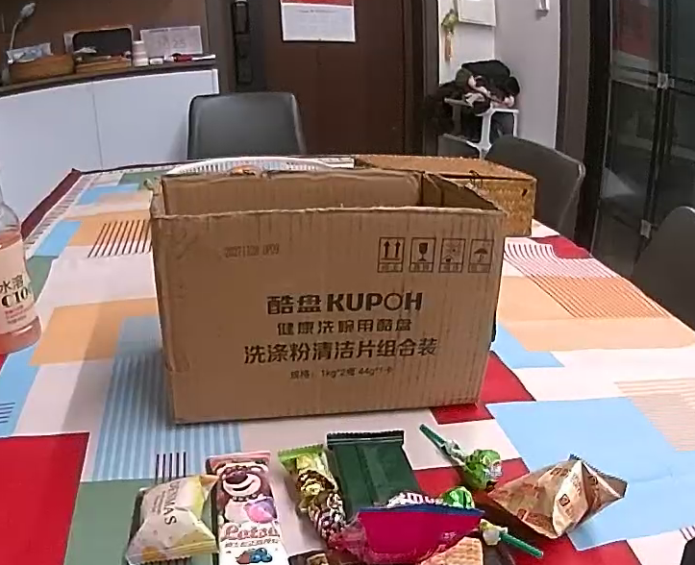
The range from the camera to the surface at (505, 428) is 422 millimeters.
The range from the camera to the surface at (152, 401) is 421 millimeters.
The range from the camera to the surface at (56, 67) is 1984 millimeters.
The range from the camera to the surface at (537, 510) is 306 millimeters.
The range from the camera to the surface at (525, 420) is 433 millimeters.
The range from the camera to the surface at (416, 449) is 390 millimeters.
